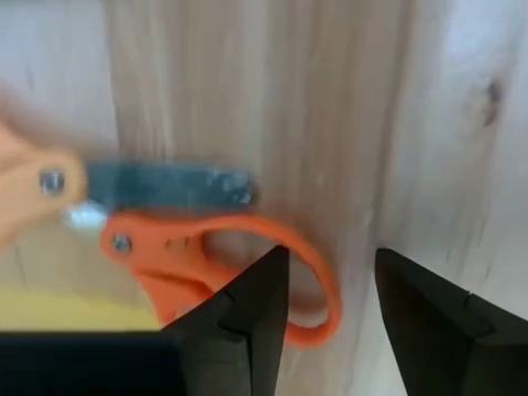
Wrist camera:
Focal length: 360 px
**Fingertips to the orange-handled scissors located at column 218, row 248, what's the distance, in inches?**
approximately 1.5 inches

